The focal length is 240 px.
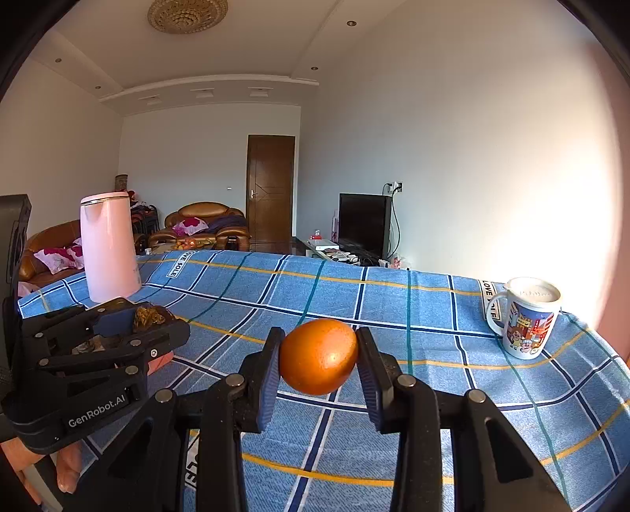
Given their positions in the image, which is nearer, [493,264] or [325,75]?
[493,264]

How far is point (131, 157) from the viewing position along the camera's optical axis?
307.9 centimetres

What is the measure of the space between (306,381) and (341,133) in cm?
289.2

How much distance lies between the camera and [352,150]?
7.440ft

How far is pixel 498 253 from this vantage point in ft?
3.047

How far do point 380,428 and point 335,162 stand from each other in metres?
2.951

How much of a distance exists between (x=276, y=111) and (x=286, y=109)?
0.661 ft

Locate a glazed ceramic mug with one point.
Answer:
(526, 319)

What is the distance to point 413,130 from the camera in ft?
4.533

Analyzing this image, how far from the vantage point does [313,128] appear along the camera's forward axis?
3.332 meters

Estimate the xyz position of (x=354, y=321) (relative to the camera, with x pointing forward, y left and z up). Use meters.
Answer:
(0.347, -0.054, -0.073)

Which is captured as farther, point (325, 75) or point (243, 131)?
point (243, 131)

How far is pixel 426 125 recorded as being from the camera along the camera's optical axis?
4.106ft

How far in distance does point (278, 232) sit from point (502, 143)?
4139 millimetres

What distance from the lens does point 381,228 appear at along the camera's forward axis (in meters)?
1.593

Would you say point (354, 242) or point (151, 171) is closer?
point (354, 242)

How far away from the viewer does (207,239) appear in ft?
9.374

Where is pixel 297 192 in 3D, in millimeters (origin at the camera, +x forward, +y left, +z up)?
(4435, 380, 1495)
